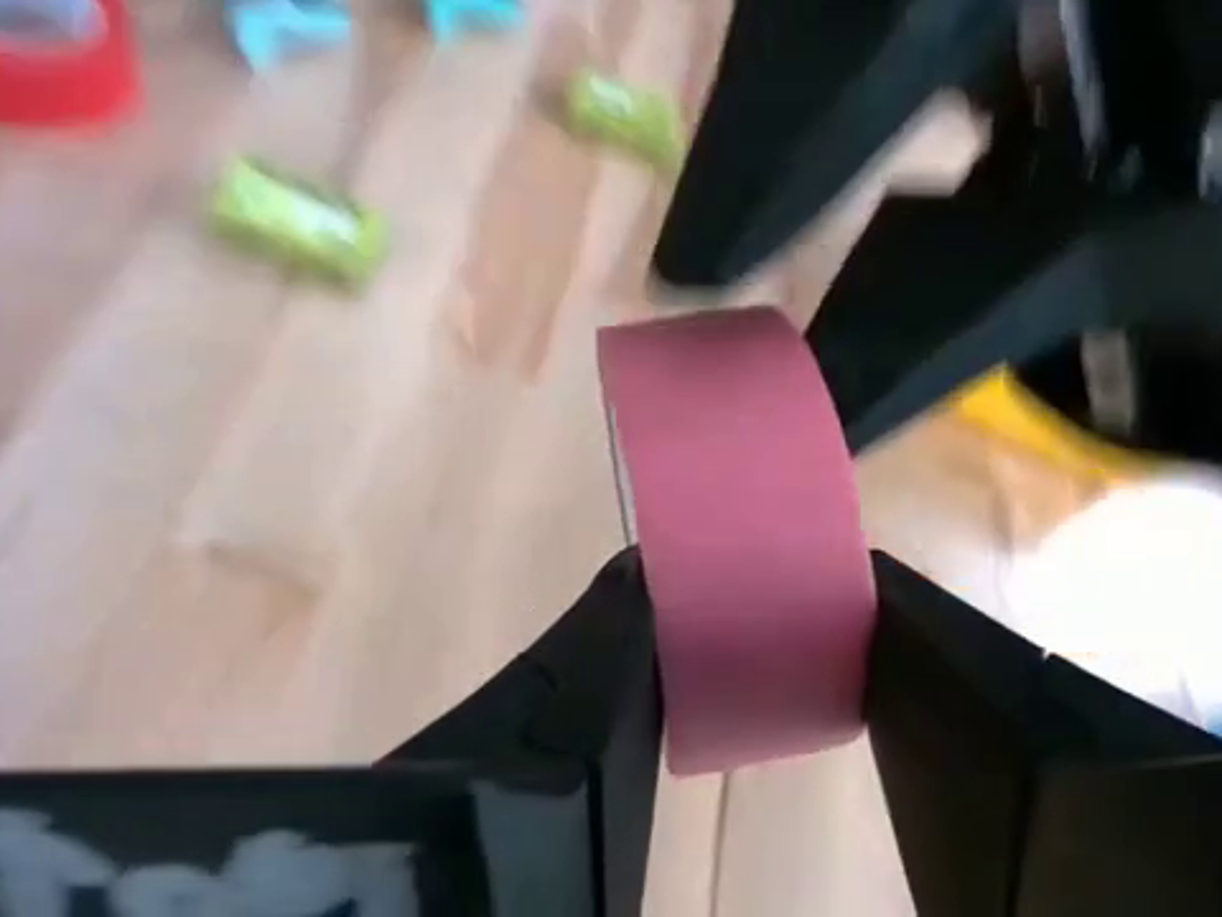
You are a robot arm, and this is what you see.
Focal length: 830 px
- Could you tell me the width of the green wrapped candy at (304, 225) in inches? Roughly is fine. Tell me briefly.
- The green wrapped candy at (304, 225) is approximately 1 in in width.
